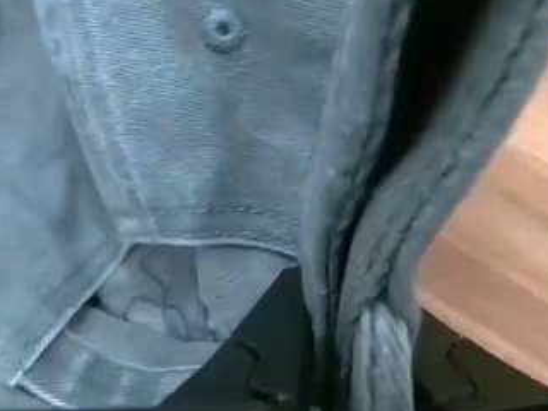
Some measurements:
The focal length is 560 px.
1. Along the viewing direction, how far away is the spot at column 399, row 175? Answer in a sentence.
From where the picture was taken, the spot at column 399, row 175 is about 7.4 cm away.
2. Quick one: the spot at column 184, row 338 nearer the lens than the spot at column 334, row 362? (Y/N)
N
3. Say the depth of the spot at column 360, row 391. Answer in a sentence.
Along the camera's viewing axis, the spot at column 360, row 391 is 7.9 cm out.
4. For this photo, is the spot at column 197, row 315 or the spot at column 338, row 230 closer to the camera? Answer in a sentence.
Comparing the spot at column 197, row 315 with the spot at column 338, row 230, the nearer to the camera is the spot at column 338, row 230.
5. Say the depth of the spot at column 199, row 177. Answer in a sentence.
The photo places the spot at column 199, row 177 at a depth of 12.4 cm.
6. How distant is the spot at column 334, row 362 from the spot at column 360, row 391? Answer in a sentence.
The segment joining the spot at column 360, row 391 and the spot at column 334, row 362 has a length of 0.9 cm.
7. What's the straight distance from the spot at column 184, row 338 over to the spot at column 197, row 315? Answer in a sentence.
The distance of the spot at column 184, row 338 from the spot at column 197, row 315 is about 1.0 cm.
